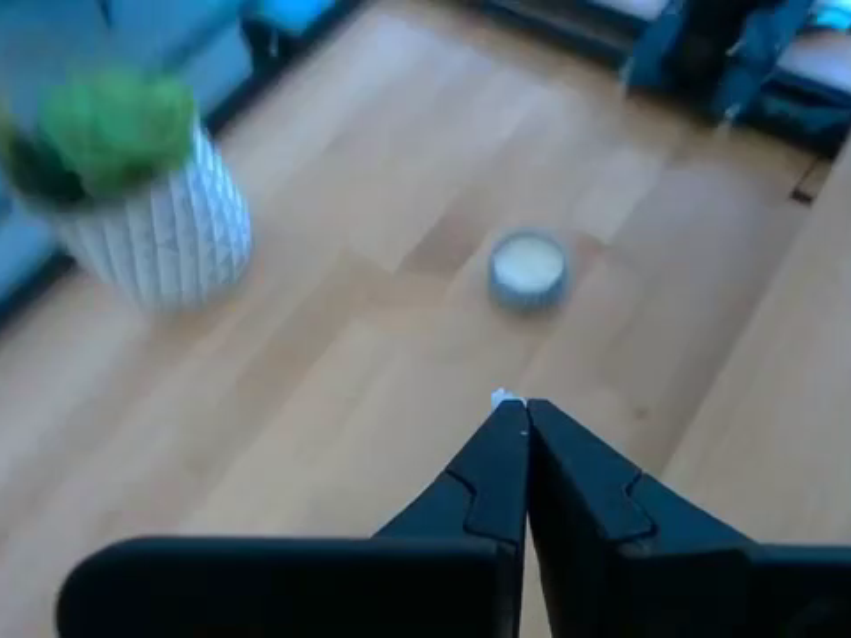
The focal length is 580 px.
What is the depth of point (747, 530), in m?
0.252
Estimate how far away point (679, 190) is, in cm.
51.6
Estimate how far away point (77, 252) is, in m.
0.404
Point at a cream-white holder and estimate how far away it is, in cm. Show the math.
Pixel: (529, 266)
Edges: (488, 272), (569, 272)
Size in the image = 569 - 488 = 81 px
Actual size: about 6.4 cm
Depth = focal length * actual size / size in the image = 580 * 6.4 / 81 = 45.8 cm
